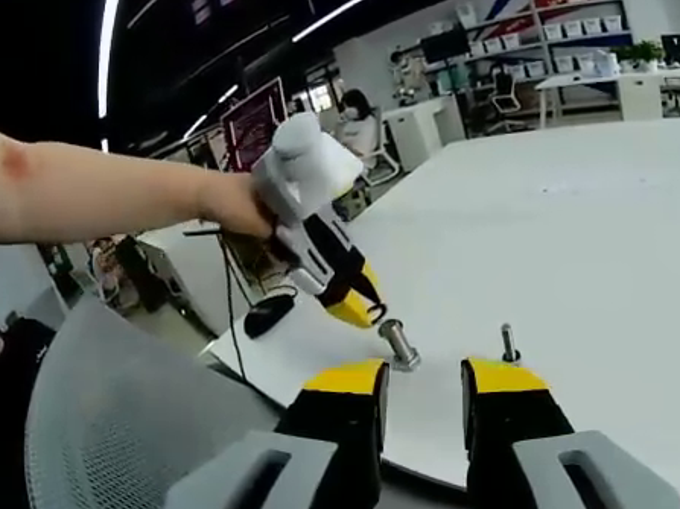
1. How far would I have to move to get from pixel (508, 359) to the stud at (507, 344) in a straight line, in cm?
1.8 centimeters.
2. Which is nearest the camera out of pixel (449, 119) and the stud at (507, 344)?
The stud at (507, 344).
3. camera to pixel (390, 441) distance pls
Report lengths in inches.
11.0 inches.
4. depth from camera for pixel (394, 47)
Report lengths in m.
4.951 meters.
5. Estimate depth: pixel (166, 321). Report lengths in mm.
2935 millimeters.
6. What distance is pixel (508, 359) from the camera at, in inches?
11.1 inches.
